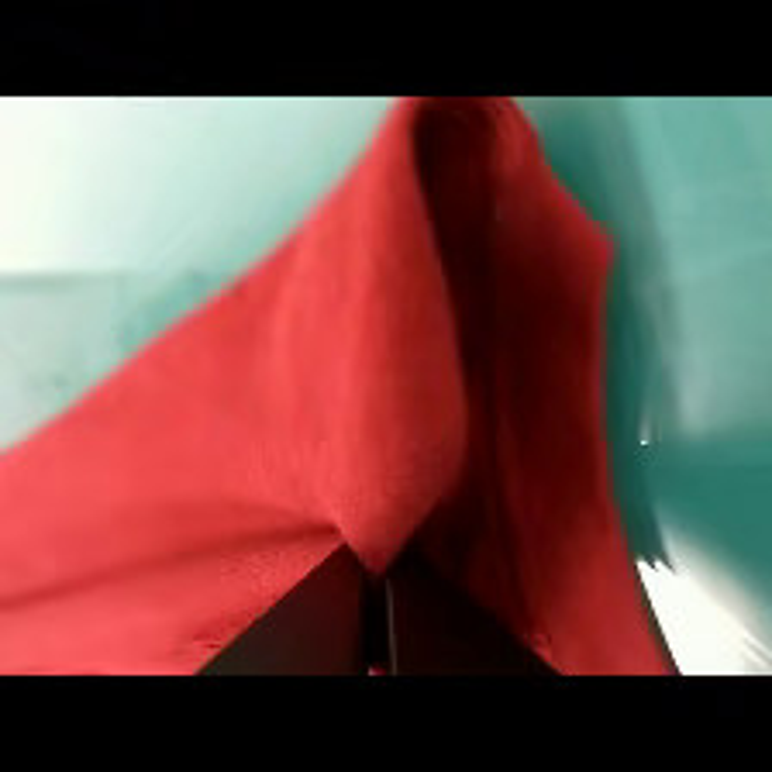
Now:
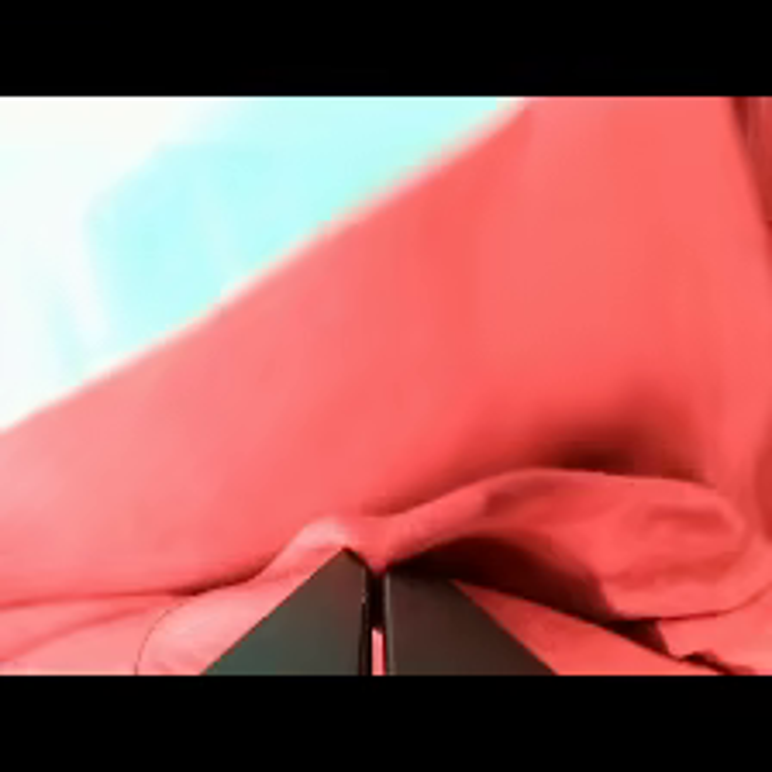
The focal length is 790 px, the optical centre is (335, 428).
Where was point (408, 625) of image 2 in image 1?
on the gripper
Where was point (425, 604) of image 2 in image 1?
on the gripper
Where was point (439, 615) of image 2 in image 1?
on the gripper
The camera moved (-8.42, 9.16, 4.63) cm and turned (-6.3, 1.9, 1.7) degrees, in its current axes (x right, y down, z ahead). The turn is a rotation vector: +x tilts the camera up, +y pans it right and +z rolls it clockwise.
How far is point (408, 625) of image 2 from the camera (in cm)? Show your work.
Match in image 1: it moves with the camera, so can't triangulate
Depth by eye ≈ 14.4 cm
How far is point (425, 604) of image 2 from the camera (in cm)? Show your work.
Match in image 1: it moves with the camera, so can't triangulate
Depth by eye ≈ 15.1 cm
